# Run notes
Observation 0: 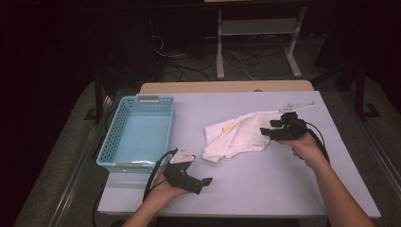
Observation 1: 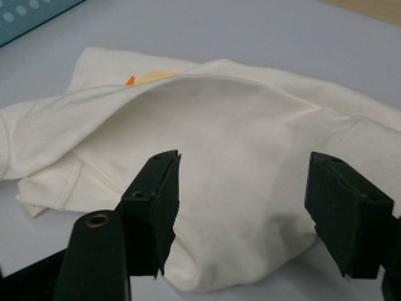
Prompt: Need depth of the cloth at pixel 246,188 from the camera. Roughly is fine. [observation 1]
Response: Roughly 18 centimetres.

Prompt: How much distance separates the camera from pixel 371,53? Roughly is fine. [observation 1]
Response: Roughly 23 centimetres.

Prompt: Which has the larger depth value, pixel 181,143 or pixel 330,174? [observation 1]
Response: Pixel 181,143.

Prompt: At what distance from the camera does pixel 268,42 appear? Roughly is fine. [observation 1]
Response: Roughly 26 centimetres.

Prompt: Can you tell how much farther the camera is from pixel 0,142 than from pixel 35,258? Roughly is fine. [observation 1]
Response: Roughly 3 centimetres.

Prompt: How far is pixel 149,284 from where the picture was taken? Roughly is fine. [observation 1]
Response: Roughly 16 centimetres.

